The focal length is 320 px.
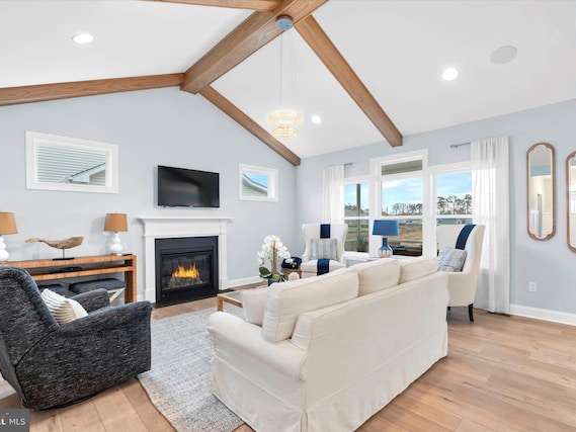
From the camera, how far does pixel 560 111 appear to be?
151 inches

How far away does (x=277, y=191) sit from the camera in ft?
21.5

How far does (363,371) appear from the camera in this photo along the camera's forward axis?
192cm

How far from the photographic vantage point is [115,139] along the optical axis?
14.4ft

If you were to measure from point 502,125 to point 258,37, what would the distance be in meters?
3.37

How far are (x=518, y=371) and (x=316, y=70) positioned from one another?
3.97m

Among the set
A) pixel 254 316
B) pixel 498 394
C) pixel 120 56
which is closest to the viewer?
pixel 254 316

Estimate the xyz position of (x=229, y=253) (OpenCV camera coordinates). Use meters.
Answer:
(-1.06, 0.68, 5.71)

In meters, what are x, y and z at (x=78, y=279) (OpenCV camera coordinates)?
(-2.69, 0.82, 4.02)

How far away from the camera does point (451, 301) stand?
3819 mm

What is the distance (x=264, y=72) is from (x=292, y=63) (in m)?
0.48

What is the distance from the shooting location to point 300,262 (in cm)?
522

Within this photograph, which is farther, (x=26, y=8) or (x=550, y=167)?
(x=550, y=167)

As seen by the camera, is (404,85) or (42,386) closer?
(42,386)

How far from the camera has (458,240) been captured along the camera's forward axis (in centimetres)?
427

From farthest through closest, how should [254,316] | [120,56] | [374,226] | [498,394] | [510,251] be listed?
[374,226], [510,251], [120,56], [498,394], [254,316]

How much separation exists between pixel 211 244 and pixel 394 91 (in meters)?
3.70

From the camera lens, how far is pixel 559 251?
12.7 feet

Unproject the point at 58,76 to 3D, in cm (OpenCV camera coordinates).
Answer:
(-260, -158, 354)

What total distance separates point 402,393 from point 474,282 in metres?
2.18

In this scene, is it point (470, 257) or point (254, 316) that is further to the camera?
point (470, 257)

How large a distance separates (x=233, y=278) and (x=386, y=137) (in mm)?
3591

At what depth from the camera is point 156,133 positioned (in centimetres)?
480
